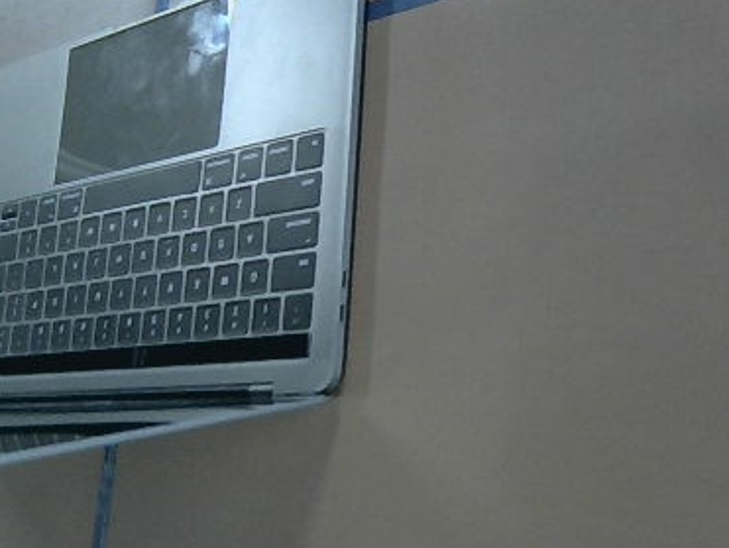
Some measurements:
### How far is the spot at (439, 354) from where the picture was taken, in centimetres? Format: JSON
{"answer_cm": 35.9}

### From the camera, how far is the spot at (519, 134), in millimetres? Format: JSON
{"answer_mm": 359}

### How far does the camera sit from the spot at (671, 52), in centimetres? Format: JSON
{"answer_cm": 32.5}

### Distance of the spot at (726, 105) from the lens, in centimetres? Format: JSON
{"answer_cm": 30.7}

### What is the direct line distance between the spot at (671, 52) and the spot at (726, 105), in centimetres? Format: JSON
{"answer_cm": 3.2}

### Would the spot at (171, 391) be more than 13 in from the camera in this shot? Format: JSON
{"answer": true}

